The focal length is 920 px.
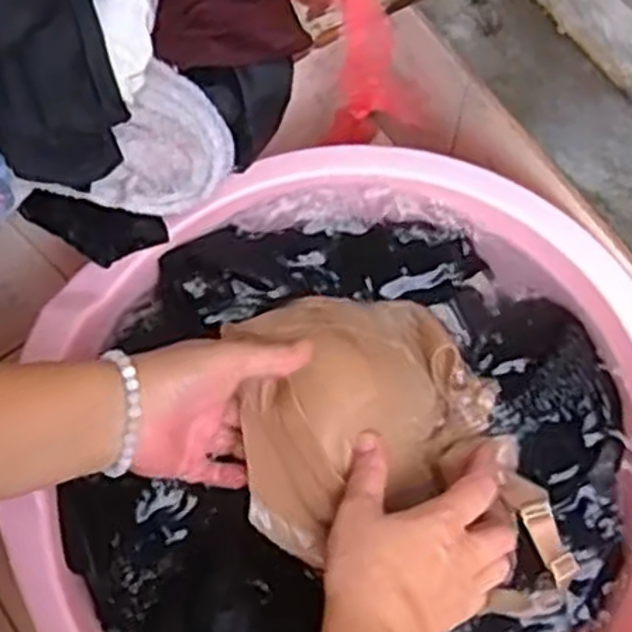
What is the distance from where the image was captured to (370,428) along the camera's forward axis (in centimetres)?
55.0

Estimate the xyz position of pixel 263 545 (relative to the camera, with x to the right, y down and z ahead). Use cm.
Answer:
(-3.2, 14.0, 56.3)

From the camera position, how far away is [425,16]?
1.990 feet

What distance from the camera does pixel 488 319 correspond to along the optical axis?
0.60 meters

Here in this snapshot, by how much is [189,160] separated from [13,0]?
0.12m

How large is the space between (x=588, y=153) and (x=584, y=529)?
23.4cm

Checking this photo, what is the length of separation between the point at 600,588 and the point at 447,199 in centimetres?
25.8

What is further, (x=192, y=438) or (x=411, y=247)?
(x=411, y=247)

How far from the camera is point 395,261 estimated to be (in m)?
0.60

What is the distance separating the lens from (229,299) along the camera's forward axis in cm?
58.2

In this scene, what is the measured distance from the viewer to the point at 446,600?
0.50 metres

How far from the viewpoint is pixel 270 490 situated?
0.54 metres

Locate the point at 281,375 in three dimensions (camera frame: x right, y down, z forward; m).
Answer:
(-0.020, 0.035, 0.542)

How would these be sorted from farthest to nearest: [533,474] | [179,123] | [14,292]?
[14,292], [533,474], [179,123]

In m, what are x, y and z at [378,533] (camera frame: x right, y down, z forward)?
(0.034, 0.117, 0.494)

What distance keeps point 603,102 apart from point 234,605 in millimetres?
383

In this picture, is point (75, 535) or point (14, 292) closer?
point (75, 535)

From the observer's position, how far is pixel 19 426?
0.44 m

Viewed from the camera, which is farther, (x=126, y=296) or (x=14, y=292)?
(x=14, y=292)

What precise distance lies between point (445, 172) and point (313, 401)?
176mm

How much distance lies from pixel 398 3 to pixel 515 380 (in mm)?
258

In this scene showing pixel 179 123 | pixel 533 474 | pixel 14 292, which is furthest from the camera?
pixel 14 292

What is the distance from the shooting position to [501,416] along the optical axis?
0.57 meters
